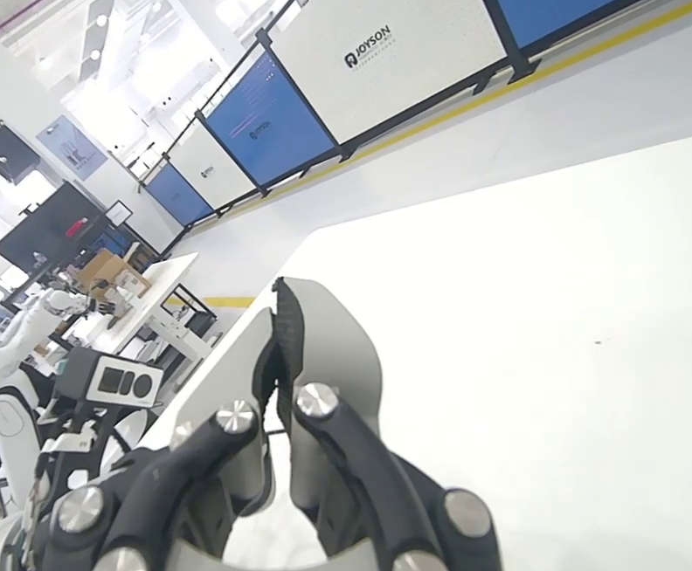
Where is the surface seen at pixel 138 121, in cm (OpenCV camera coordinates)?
(-279.0, -217.1, 501.4)

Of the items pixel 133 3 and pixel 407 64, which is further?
pixel 133 3

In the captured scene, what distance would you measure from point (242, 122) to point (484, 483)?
12.702 feet

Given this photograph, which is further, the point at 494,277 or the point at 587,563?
the point at 494,277

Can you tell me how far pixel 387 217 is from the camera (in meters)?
0.636

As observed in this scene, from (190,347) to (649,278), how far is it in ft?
6.619

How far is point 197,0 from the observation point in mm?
4713

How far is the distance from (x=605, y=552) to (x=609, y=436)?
6.4 cm

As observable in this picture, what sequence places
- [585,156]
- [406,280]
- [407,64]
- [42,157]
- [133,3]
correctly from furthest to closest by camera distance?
[133,3]
[42,157]
[407,64]
[585,156]
[406,280]

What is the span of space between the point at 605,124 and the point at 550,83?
600 mm

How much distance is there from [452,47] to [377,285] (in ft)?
8.037

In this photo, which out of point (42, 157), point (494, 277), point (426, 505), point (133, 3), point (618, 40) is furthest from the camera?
point (133, 3)

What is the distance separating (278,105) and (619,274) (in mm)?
3408

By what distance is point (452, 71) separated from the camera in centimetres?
254.6

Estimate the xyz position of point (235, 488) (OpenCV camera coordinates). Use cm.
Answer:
(-2.5, 4.5, 8.0)

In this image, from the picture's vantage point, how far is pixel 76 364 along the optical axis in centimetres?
25.0

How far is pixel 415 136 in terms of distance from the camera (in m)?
2.738

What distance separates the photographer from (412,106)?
281.5cm

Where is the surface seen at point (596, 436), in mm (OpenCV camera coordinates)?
(151, 93, 250)

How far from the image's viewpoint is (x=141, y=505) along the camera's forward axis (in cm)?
6.3

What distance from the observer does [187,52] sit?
4973 mm

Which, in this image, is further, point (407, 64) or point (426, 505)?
point (407, 64)

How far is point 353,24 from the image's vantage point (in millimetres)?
2575
